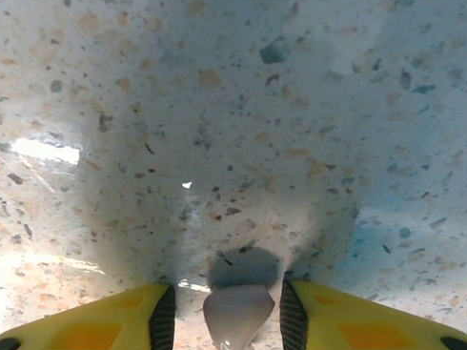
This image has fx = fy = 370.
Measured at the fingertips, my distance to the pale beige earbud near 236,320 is 1.1 centimeters.
